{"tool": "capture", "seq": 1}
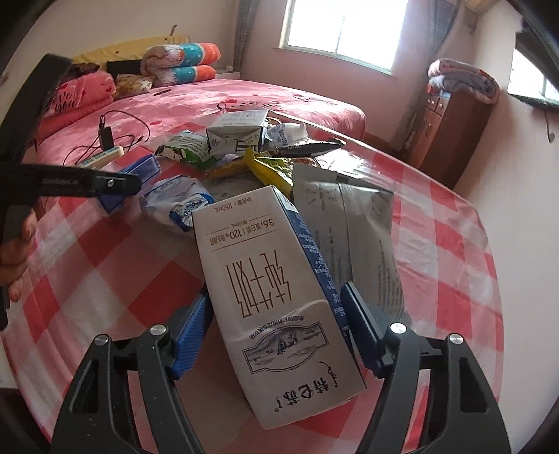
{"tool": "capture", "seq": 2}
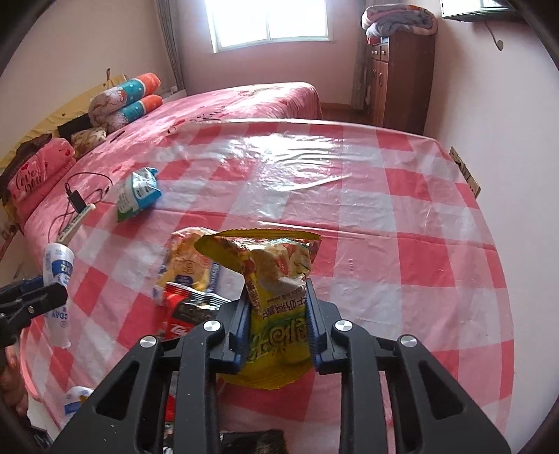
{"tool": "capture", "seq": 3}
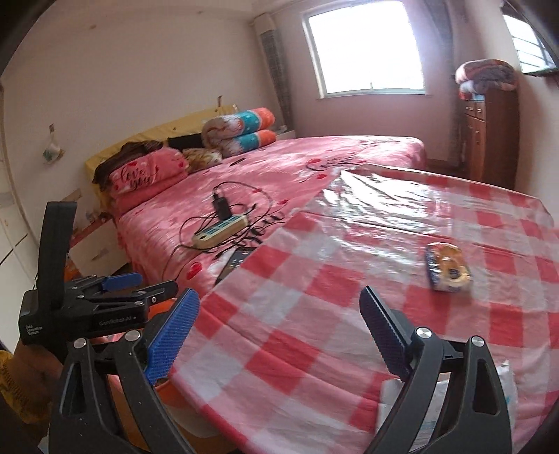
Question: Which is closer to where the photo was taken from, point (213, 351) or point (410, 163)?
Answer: Should be point (213, 351).

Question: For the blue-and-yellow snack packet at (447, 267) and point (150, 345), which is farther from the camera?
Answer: The blue-and-yellow snack packet at (447, 267) is further.

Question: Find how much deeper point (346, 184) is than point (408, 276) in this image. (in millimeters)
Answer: About 245 millimeters.

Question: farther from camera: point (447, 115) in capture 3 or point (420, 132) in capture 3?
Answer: Point (420, 132) in capture 3, by depth.

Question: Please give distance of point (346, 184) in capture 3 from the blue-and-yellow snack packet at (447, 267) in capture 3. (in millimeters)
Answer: Approximately 314 millimeters.

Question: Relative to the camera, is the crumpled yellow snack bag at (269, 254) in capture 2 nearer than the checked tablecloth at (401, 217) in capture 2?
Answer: yes

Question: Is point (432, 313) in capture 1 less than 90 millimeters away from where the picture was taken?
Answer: no

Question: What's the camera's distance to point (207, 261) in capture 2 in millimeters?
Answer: Somewhere near 173 millimeters.

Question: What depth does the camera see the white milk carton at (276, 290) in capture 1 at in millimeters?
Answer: Around 98 millimeters.

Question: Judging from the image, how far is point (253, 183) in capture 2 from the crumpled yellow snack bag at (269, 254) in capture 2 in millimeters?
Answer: Around 166 millimeters.

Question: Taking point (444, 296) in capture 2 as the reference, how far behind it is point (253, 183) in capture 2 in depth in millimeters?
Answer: Just about 118 millimeters.

